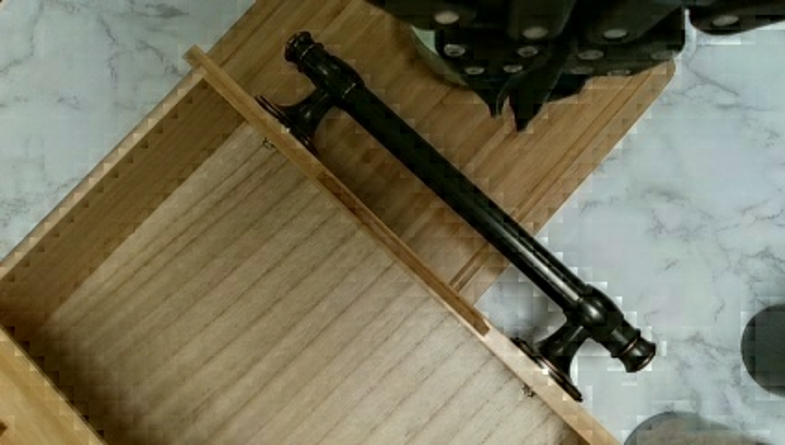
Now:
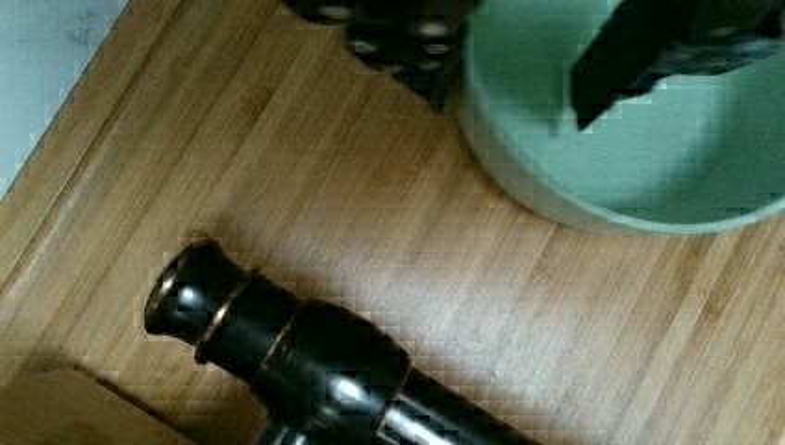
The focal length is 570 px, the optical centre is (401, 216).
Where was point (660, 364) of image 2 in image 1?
[483, 153]
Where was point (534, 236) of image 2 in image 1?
[440, 90]
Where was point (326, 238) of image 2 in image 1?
hidden
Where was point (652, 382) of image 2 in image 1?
[478, 160]
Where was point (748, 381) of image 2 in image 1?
[522, 169]
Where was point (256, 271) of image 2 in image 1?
[319, 42]
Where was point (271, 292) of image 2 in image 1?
[322, 51]
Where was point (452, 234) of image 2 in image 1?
[405, 82]
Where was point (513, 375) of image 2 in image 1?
hidden
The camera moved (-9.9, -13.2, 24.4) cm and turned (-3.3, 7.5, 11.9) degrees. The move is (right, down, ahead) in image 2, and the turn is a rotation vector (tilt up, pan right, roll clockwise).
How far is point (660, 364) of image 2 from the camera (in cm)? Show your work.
In image 1: (483, 153)
Lens distortion: small
Without the rotation = (483, 153) rotated by (3.3, -7.5, -11.9) degrees = (391, 113)
Shift in x = 391 - 660 = -269 px
Pixels from centre = 391 - 401 = -10 px
Depth = (focal length * move right - pixels from centre * move ahead) / shift = (570 * (-9.9) - (-10) * 24.4) / (-269) = (-5643 - (-244)) / (-269) = -5399 / (-269) = 20.1 cm
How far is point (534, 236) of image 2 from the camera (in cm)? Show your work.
In image 1: (440, 90)
Lens distortion: small
Without the rotation = (440, 90) rotated by (3.3, -7.5, -11.9) degrees = (335, 57)
Shift in x = 335 - 534 = -199 px
Pixels from centre = 335 - 401 = -66 px
Depth = (focal length * move right - pixels from centre * move ahead) / shift = (570 * (-9.9) - (-66) * 24.4) / (-199) = (-5643 - (-1610.4)) / (-199) = -4032.6 / (-199) = 20.3 cm
